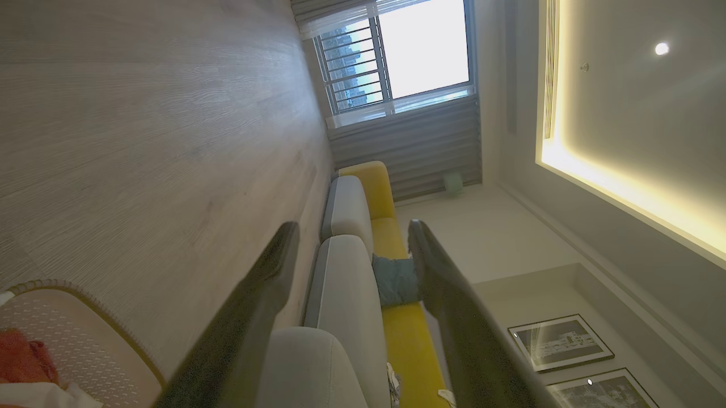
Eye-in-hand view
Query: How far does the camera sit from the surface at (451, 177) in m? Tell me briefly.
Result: Approximately 3.93m.
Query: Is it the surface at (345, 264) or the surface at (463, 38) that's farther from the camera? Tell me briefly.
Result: The surface at (463, 38) is the farther one.
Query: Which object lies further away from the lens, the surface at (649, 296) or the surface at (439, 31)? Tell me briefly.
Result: The surface at (439, 31) is the farther one.
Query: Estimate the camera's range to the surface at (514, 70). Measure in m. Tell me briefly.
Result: It's 3.29m away.
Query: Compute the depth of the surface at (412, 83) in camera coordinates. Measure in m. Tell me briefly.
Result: I'd estimate 3.60m.
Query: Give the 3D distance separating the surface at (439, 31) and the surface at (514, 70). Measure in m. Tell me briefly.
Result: Straight line: 1.02m.
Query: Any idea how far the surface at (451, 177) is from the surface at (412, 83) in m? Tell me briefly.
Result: Around 1.40m, point to point.
